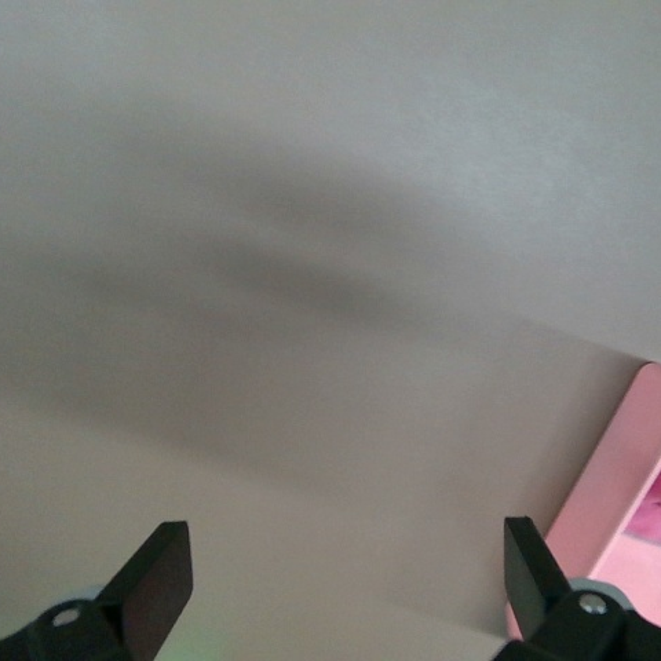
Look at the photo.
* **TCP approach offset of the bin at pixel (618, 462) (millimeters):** 269
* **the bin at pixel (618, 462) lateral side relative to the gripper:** right
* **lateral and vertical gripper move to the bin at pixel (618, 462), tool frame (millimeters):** right: 208, then down: 80
